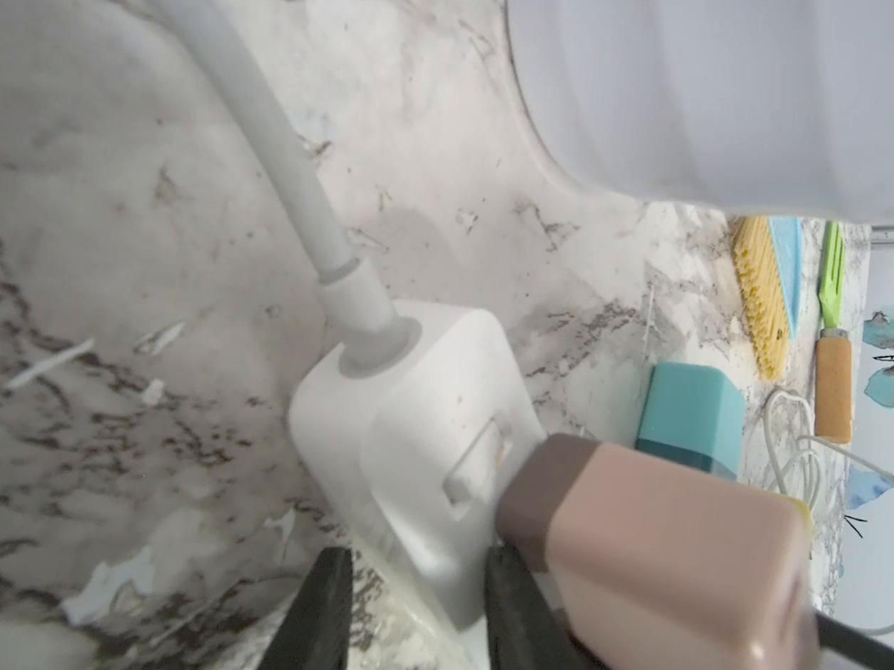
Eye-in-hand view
forward distance from fingertips along the gripper's pointing direction to the teal block at [690, 414]: 8.3 centimetres
the pink charger at [668, 569] left/right from fingers: Right: 4.0 centimetres
gripper aim correction toward the white power strip at [409, 421]: Left: 0.0 centimetres, up: 3.5 centimetres
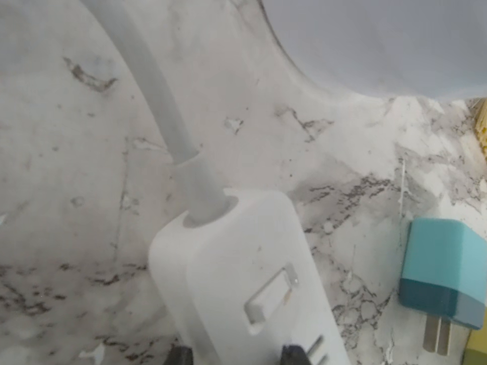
forward distance from fingertips along the gripper's pointing direction to the teal adapter at [443, 268]: 6.3 centimetres
the teal adapter at [443, 268] left/right from fingers: Right: 10.3 centimetres
gripper aim correction toward the power strip at [245, 258]: Right: 0.4 centimetres, up: 3.1 centimetres
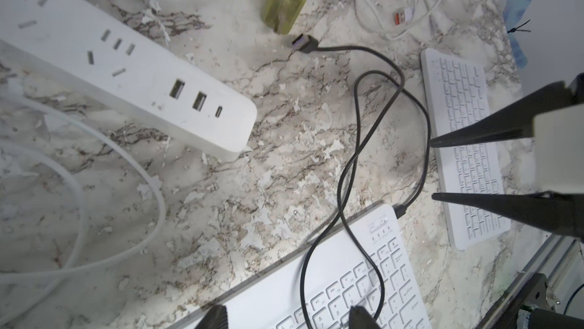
forward distance from fingertips along the gripper's pointing direction to the power strip at [123, 74]: 8.2 centimetres
the power strip at [123, 74] left/right from fingers: Left: 9.6 centimetres
